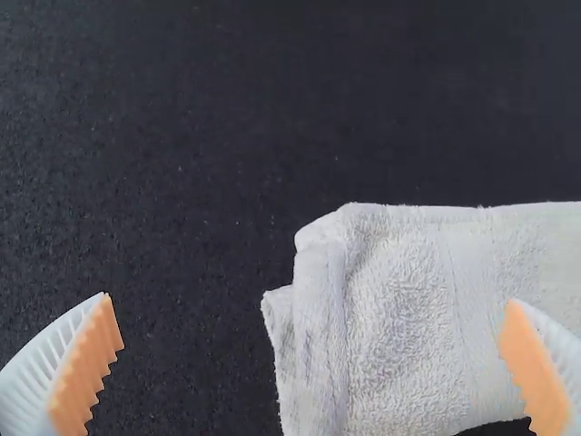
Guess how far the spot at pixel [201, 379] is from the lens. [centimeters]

About 19.1 cm.

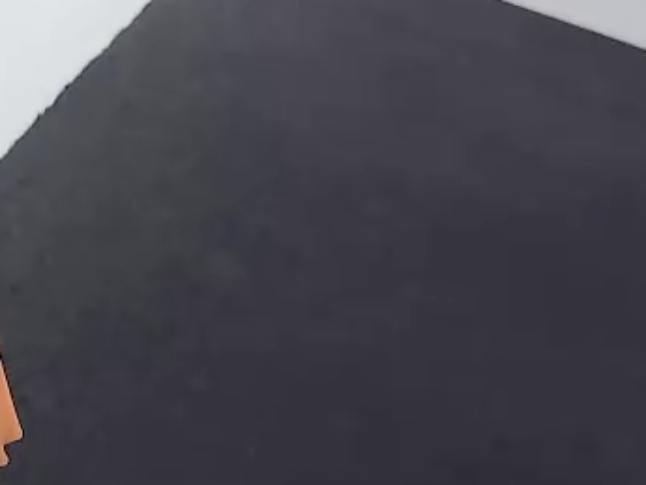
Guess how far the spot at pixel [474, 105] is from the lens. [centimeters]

About 65.4 cm.

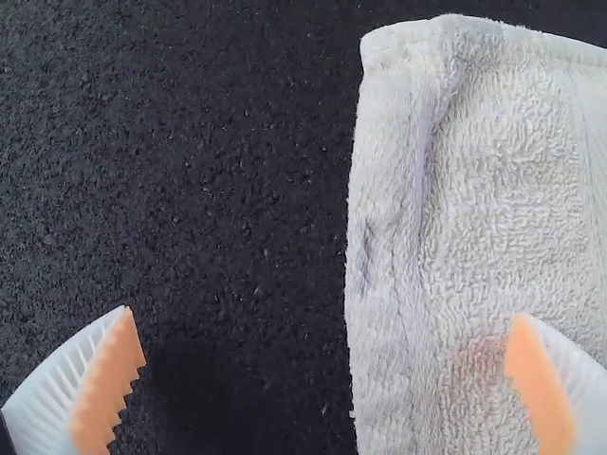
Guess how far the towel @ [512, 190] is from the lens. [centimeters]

About 12.3 cm.

